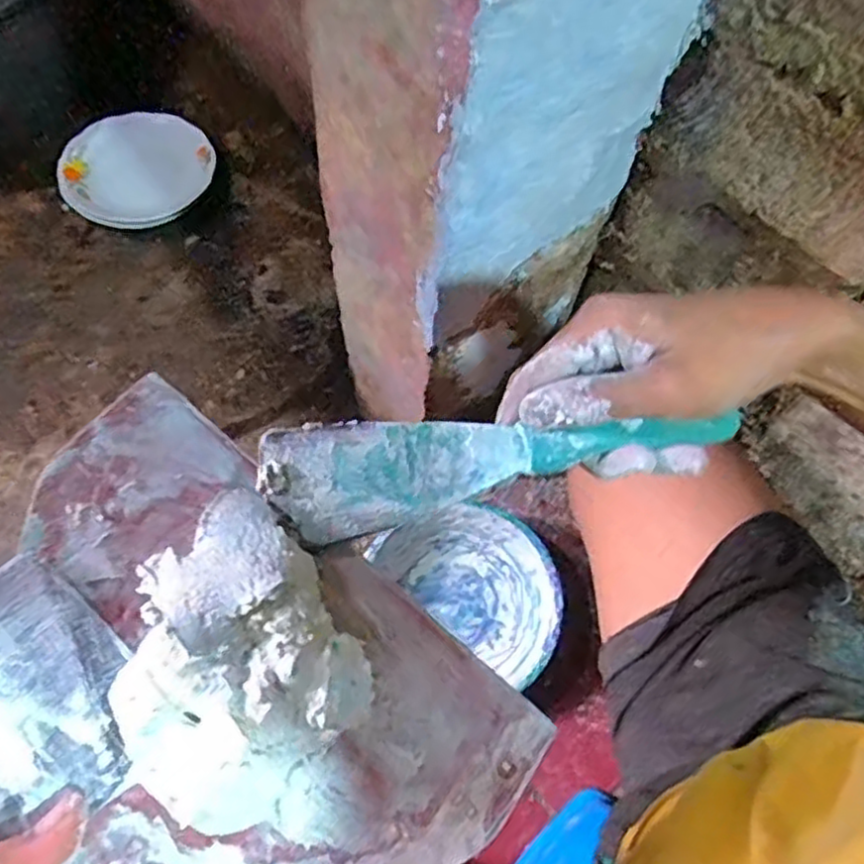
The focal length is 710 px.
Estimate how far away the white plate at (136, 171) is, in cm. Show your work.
Opposite edges: (56, 171), (215, 171)
Physical size parallel to the image plane ≈ 23.1 cm
Size in the image = 215 - 56 = 159 px
Depth = focal length · physical size / size in the image = 710 · 23.1 / 159 = 103.2 cm
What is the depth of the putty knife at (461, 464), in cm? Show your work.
Opposite edges: (257, 462), (740, 428)
Physical size parallel to the image plane ≈ 19.7 cm
Size in the image = √((740 - 257)² + (462 - 428)²) = 484 px
Depth = focal length · physical size / size in the image = 710 · 19.7 / 484 = 28.9 cm
